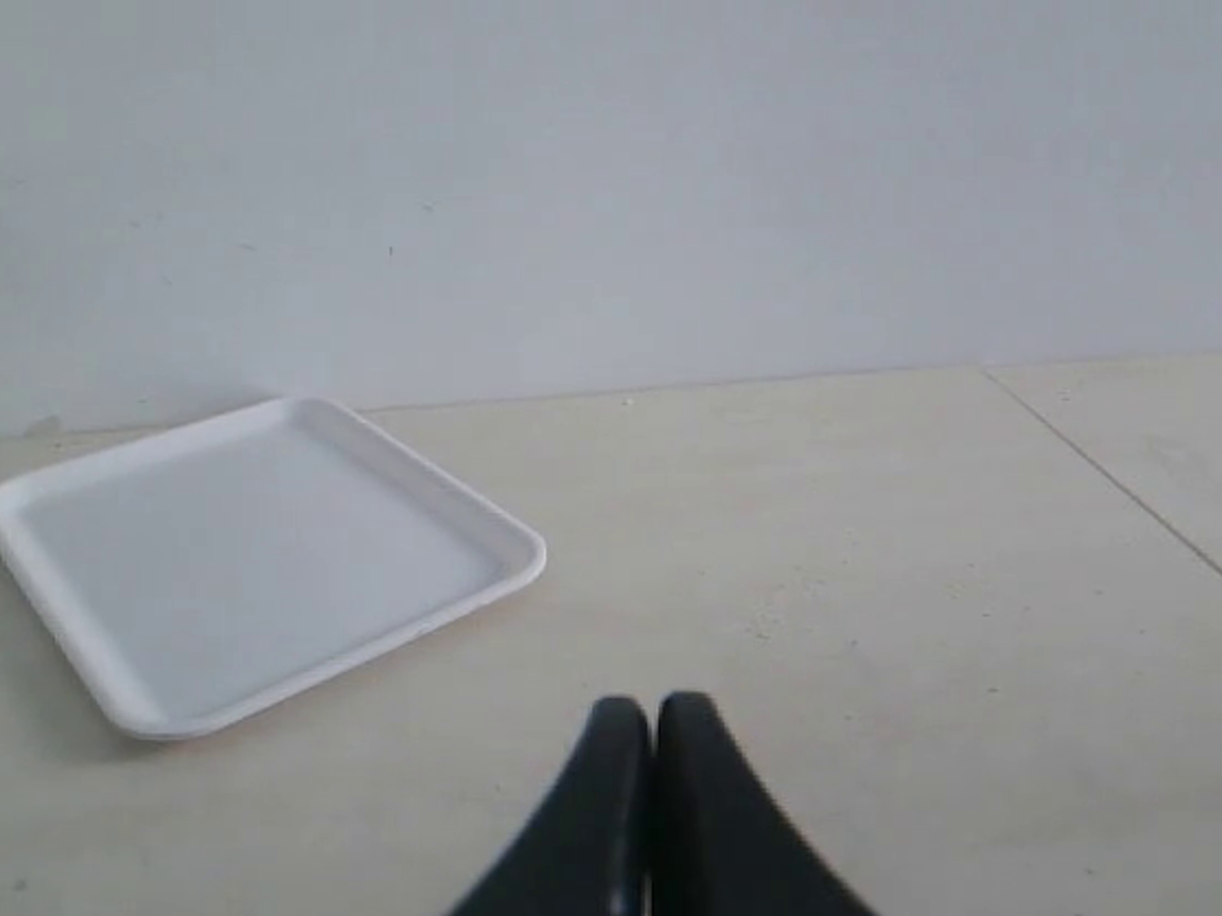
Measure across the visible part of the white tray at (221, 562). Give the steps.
Actual size ≈ 19.6 cm
Edges: (52, 633), (426, 460)
Size in the image = √((426 − 52)² + (633 − 460)²) = 412 px
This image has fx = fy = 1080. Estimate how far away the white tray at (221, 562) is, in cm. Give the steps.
Distance from the camera = focal length × actual size ÷ size in the image = 1080 × 19.6 ÷ 412 = 51.4 cm
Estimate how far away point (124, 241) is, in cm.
60.1
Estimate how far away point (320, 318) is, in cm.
64.3
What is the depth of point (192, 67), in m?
0.56
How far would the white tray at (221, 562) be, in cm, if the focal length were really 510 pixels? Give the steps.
Distance from the camera = focal length × actual size ÷ size in the image = 510 × 19.6 ÷ 412 = 24.3 cm
